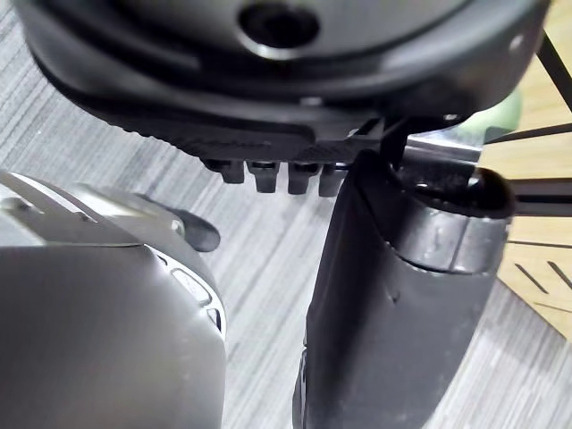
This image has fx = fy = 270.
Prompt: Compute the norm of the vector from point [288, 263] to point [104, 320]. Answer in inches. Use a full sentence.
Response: The Euclidean distance from point [288, 263] to point [104, 320] measures 20.7 inches.

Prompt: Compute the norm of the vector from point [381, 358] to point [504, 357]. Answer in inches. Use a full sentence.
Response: The Euclidean distance from point [381, 358] to point [504, 357] measures 50.4 inches.

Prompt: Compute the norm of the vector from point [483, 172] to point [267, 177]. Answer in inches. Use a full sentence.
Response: The Euclidean distance from point [483, 172] to point [267, 177] measures 3.4 inches.

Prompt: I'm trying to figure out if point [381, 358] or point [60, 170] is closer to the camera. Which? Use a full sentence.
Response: Of point [381, 358] and point [60, 170], the one in front from the camera's view is point [381, 358].

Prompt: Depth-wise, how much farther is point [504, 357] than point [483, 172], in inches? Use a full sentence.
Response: The depth of point [504, 357] exceeds that of point [483, 172] by 36.8 inches.

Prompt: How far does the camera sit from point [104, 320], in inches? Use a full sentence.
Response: The z-distance from the camera to point [104, 320] is 5.1 inches.

